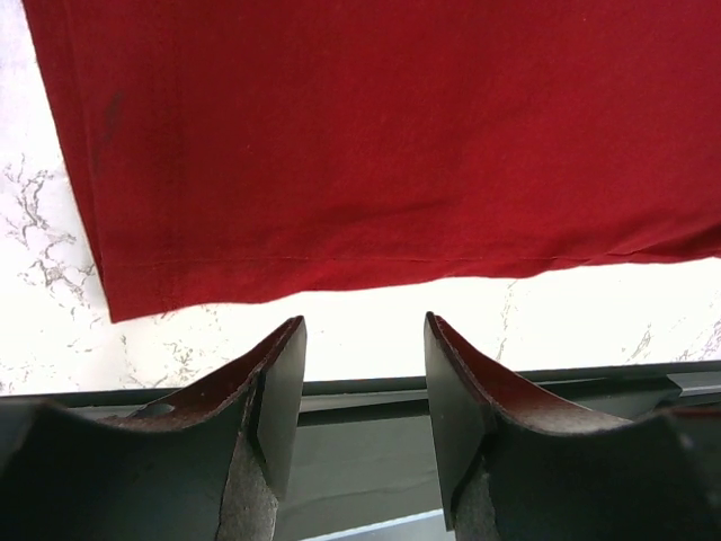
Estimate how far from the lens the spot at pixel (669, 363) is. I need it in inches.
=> Approx. 15.1 inches
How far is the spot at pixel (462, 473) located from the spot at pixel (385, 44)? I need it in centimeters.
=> Approx. 12.9 centimeters
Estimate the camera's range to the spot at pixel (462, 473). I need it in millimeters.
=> Approx. 91 millimeters
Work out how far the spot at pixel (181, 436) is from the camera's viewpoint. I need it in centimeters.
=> Approx. 5.3 centimeters
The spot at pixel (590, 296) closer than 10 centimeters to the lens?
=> Nope
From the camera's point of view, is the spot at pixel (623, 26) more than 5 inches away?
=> Yep
